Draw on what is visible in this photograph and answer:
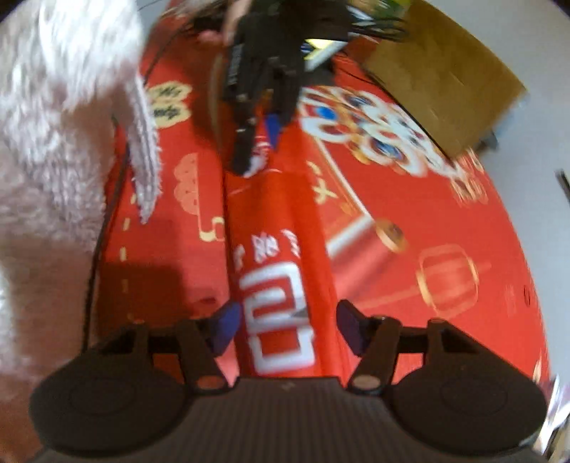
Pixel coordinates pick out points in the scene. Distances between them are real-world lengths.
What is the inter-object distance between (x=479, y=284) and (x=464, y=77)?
36.9 centimetres

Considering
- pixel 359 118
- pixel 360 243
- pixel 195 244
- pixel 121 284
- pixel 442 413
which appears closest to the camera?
pixel 442 413

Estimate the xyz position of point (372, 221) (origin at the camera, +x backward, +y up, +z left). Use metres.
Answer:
(-0.285, 0.026, -0.093)

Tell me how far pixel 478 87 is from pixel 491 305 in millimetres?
377

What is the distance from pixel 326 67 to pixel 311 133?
0.215m

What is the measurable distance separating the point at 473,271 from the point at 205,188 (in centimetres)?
37.6

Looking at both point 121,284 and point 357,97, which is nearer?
point 121,284

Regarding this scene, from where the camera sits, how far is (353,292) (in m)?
0.237

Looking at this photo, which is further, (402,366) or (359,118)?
(359,118)

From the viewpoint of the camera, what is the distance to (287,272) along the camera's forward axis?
0.591 feet

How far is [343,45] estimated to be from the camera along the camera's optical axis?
318 millimetres

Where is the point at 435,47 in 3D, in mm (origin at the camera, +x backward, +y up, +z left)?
(-338, 374, -279)

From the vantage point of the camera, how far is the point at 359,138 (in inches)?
13.80

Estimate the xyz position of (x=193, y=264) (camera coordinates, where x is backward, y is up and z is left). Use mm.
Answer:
(-196, -16, 75)

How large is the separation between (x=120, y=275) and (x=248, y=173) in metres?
0.135

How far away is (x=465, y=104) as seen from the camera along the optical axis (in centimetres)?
35.8

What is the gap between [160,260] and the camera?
188 millimetres

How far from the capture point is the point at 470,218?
380 millimetres

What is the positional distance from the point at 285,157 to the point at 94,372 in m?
0.217

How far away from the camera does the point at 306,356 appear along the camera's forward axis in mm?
162

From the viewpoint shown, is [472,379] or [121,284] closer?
[472,379]

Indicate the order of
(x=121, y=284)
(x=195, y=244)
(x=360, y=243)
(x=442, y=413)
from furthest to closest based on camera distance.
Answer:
(x=360, y=243) > (x=195, y=244) > (x=121, y=284) > (x=442, y=413)

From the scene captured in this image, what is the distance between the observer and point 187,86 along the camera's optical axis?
27.7 centimetres
